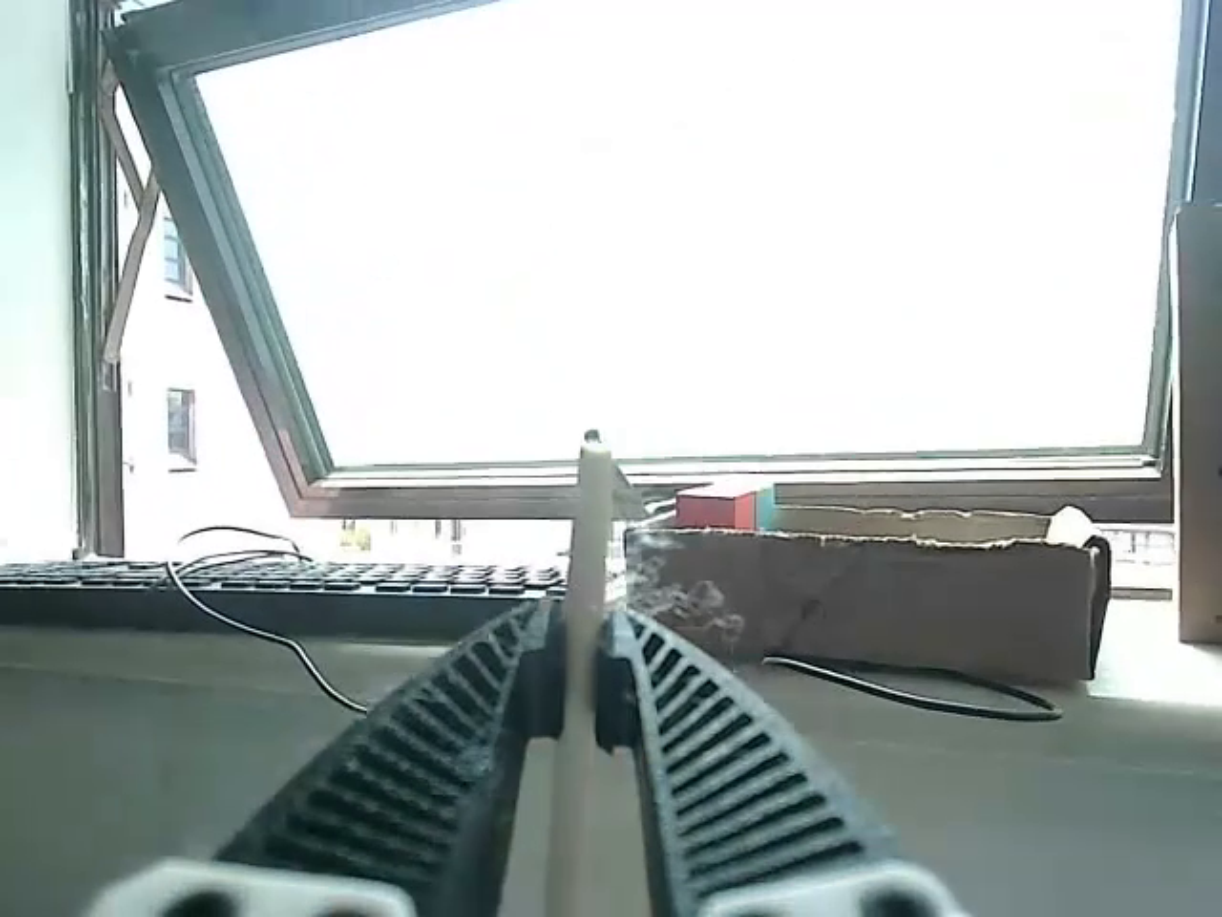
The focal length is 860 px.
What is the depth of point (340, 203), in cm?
76.0
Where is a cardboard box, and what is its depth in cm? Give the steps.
Pixel: (982, 593)
Edges: (628, 592), (1107, 595)
Apparent size = sqrt((1107 - 628)^2 + (595 - 592)^2) = 479 px
Actual size: about 18.5 cm
Depth = focal length * actual size / apparent size = 860 * 18.5 / 479 = 33.2 cm
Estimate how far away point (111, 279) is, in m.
0.74
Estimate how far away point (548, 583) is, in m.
0.42
